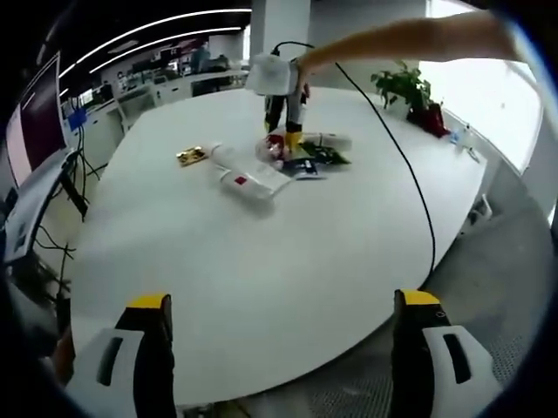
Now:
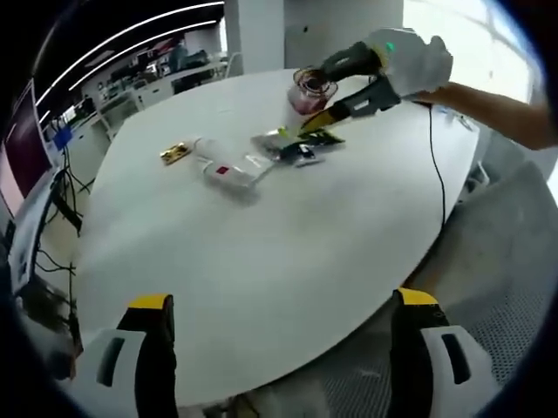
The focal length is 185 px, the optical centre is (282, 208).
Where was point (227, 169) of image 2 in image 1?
[245, 180]
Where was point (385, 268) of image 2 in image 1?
[386, 290]
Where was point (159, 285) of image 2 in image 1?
[160, 283]
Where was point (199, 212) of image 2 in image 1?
[211, 218]
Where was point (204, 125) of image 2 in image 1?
[222, 132]
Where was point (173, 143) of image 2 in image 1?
[190, 146]
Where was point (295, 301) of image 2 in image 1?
[299, 314]
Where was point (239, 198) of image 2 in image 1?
[252, 209]
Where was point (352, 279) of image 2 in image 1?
[355, 298]
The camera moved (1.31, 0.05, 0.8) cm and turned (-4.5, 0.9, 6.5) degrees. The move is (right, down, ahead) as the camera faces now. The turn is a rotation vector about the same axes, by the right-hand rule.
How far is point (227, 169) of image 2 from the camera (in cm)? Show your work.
Match in image 1: (245, 180)
Lens distortion: small
With the camera's turn undone = (245, 180) rotated by (4.5, -0.9, -6.5) degrees = (238, 169)
Disparity in x = 238 − 227 = 11 px
Pixels from centre = 238 − 282 = -44 px
Depth = (focal length × move right − pixels from centre × move ahead) / disparity = (185 × 1.31 − (-44) × 0.8) / 11 = (242.35 − (-35.2)) / 11 = 277.55 / 11 = 25.2 cm
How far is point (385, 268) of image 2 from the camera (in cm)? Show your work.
Match in image 1: (386, 290)
Lens distortion: too large to triangulate
Estimated depth ≈ 18.3 cm
